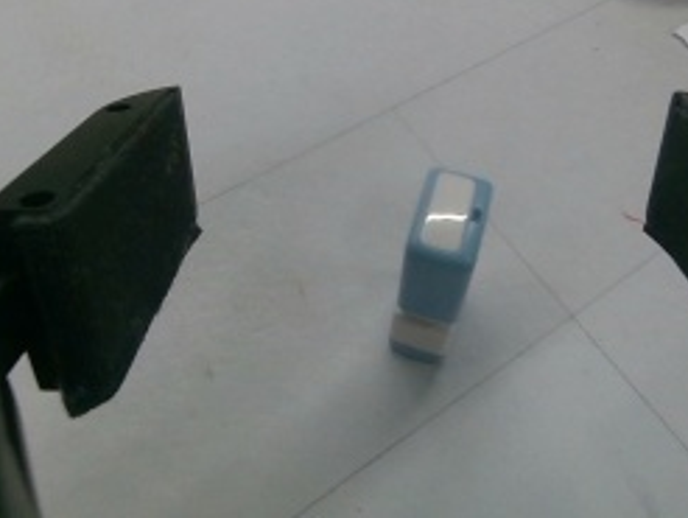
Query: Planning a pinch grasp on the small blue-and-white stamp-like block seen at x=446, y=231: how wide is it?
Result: approximately 0.5 inches
